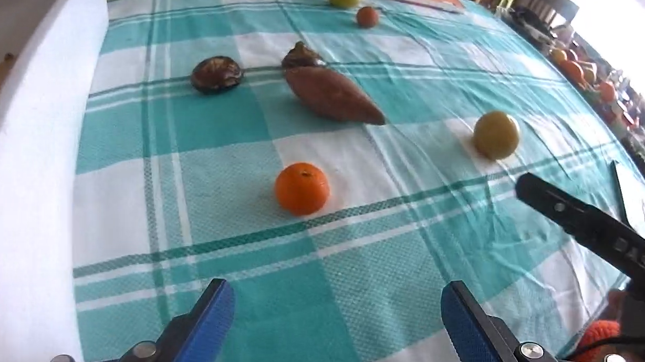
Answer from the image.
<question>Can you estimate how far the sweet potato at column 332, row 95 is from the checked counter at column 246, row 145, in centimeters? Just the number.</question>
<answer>8.1</answer>
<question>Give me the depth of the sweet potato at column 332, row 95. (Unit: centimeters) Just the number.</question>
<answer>25.5</answer>
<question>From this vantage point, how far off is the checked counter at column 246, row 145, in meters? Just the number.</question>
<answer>0.238</answer>
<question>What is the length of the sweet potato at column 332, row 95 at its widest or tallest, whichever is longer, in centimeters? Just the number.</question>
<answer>9.5</answer>
